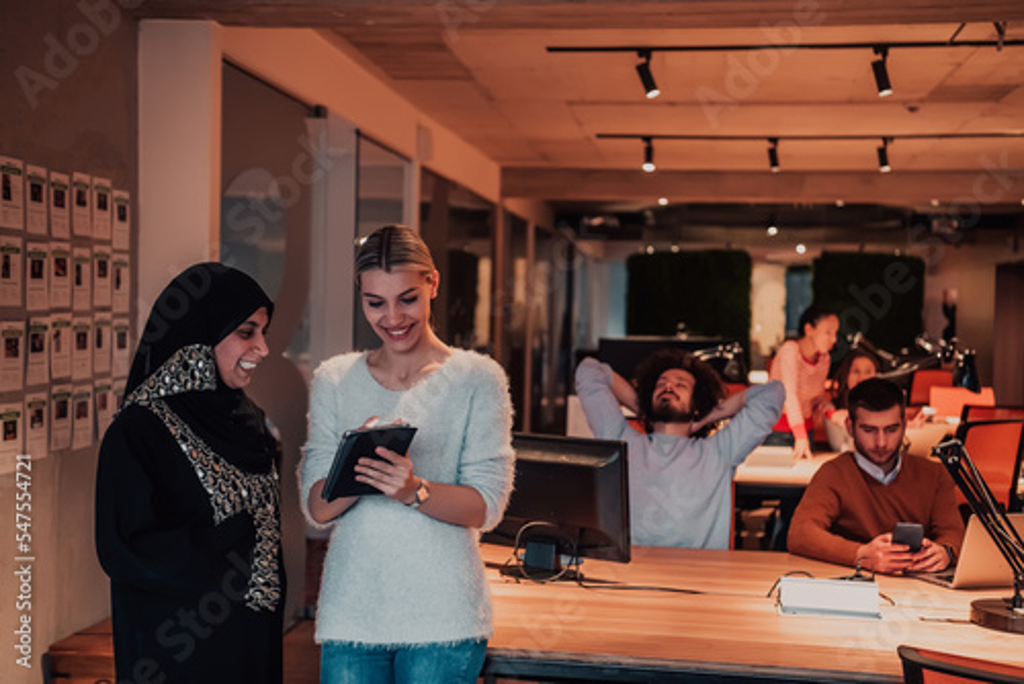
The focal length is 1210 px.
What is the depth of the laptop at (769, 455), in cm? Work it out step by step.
Edge pixels: (745, 459), (795, 461)
Real span ≈ 24.8 cm
Apparent span = sqrt((795 - 745)^2 + (461 - 459)^2) = 50 px
Distance from the camera = focal length * real span / apparent span = 1210 * 24.8 / 50 = 600.2 cm
